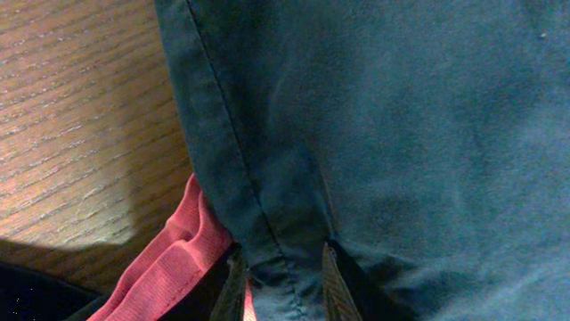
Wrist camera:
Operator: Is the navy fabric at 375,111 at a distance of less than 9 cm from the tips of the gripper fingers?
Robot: yes
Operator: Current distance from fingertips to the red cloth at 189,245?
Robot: Around 3.0 cm to the red cloth.
